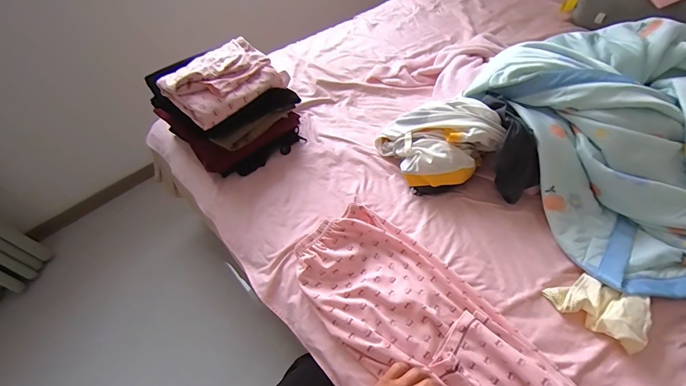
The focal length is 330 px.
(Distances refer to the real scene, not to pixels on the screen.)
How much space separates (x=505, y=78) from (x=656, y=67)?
303 mm

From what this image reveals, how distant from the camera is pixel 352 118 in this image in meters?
0.894

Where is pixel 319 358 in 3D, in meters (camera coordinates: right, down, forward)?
(-0.040, 0.285, 0.577)

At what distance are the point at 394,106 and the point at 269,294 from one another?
0.599 m

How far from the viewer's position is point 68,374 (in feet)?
4.417

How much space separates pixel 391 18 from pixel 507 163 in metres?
0.844

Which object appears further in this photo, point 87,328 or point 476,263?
point 87,328

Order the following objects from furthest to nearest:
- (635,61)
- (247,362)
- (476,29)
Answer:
(247,362), (476,29), (635,61)

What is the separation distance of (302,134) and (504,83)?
0.481 m

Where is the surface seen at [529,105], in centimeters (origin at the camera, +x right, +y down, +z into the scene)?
(38.9, -18.2, 69.7)

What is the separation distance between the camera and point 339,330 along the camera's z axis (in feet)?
1.819

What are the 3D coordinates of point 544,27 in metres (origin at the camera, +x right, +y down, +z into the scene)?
(0.700, -0.572, 1.161)

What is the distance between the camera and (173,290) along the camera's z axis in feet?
4.992

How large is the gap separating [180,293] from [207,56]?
1.196m

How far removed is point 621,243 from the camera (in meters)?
0.614

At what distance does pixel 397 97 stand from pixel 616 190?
55.0cm

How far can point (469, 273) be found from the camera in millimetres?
608

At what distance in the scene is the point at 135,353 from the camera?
1487 millimetres

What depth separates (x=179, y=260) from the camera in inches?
58.18

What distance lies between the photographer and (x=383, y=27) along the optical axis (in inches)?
46.39

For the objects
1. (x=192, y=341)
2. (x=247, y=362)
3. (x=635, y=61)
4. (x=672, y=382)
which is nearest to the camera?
(x=672, y=382)

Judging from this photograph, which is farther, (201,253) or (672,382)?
(201,253)
